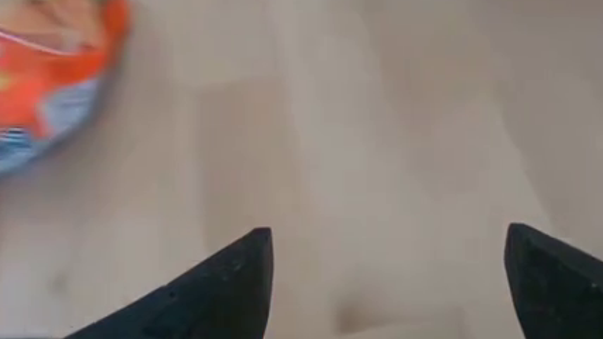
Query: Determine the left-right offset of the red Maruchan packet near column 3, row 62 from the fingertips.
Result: Left 15.6 cm
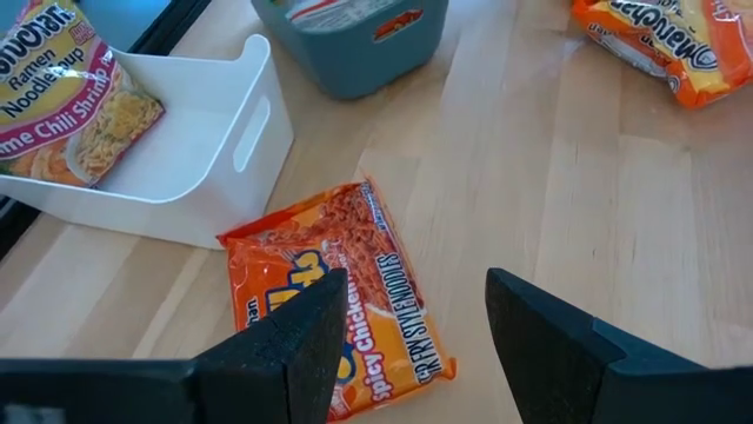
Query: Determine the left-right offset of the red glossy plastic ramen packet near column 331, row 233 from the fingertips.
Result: Left 4.1 cm
